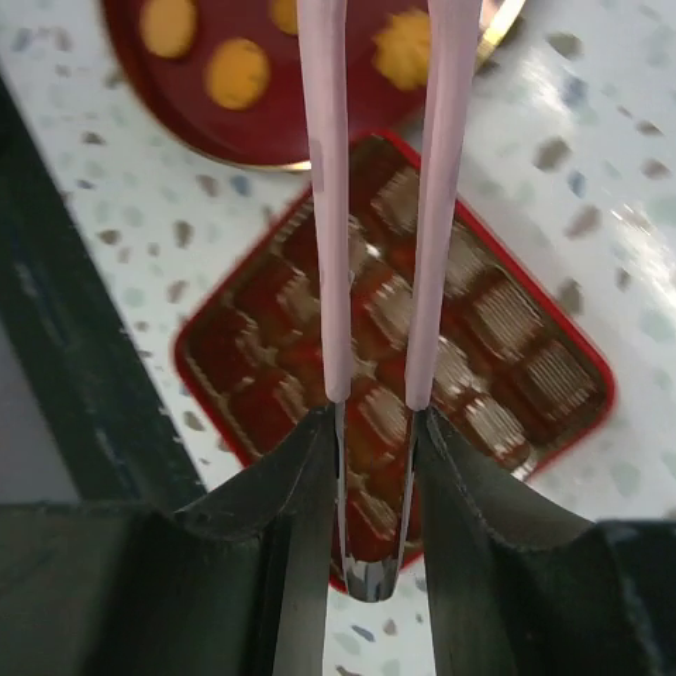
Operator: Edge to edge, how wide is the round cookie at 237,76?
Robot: Just about 4.4 centimetres.
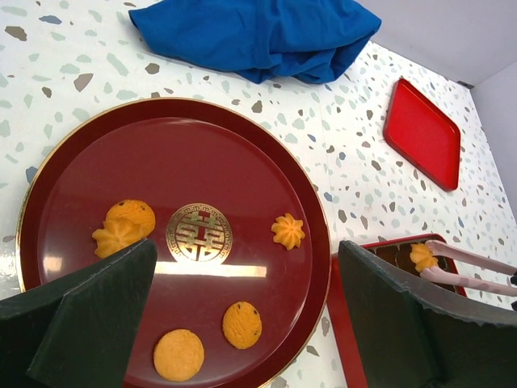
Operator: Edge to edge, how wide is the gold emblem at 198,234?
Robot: Just about 6.9 centimetres.
